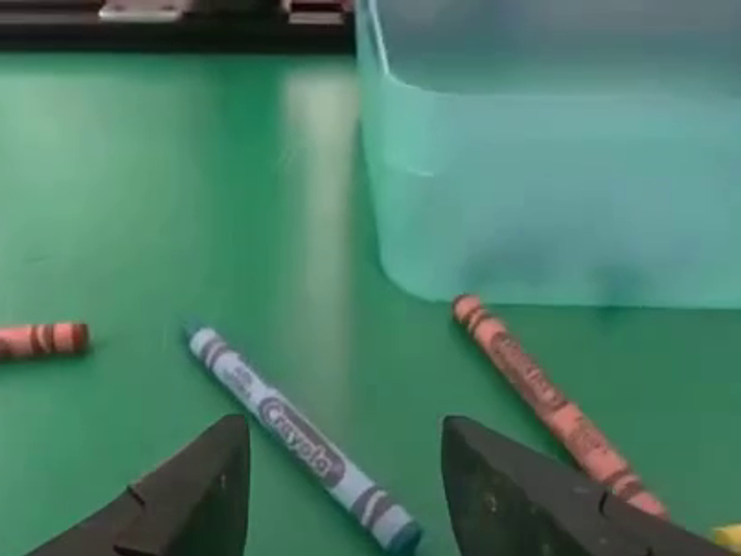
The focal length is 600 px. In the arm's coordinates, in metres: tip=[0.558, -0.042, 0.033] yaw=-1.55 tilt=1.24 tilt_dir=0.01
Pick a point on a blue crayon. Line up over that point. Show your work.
Blue crayon: pixel (306, 439)
Spot straight below the gripper: (339, 533)
Error right in the image ≈ -0.007 m
Error up in the image ≈ 0.021 m
Image right, in the arm's axes = (cos(yaw), sin(yaw)) = (cos(-1.55), sin(-1.55)) = (0.021, -1.000)
Image up, in the arm's axes = (-sin(yaw), cos(yaw)) = (1.000, 0.021)
Move = error right × image right + error up × image up = -0.007 × (0.021, -1.000) + 0.021 × (1.000, 0.021) = (0.021, 0.007) m
Goal = tip + move = (0.558, -0.042) + (0.021, 0.007) = (0.579, -0.035) m
Distance to move = √(0.021² + 0.007²) = 0.022 m
Lined up before moving (within 0.02 m)? 0.022 ≥ 0.02, so no
